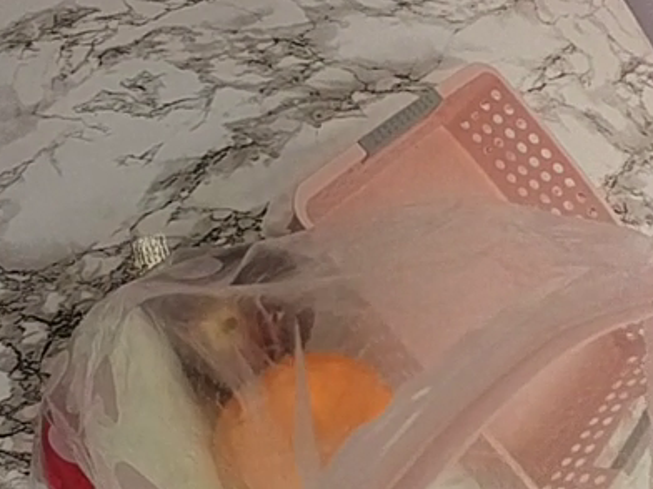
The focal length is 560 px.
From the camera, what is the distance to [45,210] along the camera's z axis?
35.4 centimetres

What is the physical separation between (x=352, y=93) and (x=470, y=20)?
18.2cm

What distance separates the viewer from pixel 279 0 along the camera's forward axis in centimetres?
47.0

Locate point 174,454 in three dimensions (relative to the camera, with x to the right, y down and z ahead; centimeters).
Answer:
(-6.2, 8.6, 21.3)

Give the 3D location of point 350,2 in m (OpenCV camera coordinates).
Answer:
(0.023, -0.226, 0.494)

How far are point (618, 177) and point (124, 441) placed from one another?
0.528m

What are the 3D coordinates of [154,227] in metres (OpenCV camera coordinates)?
(-0.118, -0.013, 0.375)

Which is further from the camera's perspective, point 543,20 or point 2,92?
point 543,20

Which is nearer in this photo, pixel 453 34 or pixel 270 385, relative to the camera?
pixel 270 385

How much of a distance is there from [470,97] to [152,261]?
27.2cm

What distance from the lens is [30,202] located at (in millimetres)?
353

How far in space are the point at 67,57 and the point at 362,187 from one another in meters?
0.254

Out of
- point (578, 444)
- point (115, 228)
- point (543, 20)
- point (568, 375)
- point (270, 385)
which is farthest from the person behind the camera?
point (543, 20)

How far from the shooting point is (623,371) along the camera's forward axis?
432mm

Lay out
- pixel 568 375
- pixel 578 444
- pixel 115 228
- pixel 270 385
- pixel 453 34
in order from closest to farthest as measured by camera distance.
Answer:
pixel 270 385, pixel 115 228, pixel 578 444, pixel 568 375, pixel 453 34

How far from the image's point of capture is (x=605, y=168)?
0.531m

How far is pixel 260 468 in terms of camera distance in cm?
20.5

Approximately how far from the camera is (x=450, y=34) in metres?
0.520

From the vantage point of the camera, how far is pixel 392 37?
0.494 m

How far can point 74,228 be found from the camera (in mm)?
357

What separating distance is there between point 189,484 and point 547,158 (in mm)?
349

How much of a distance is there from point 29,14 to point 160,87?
0.455ft

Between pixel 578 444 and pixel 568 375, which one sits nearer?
pixel 578 444
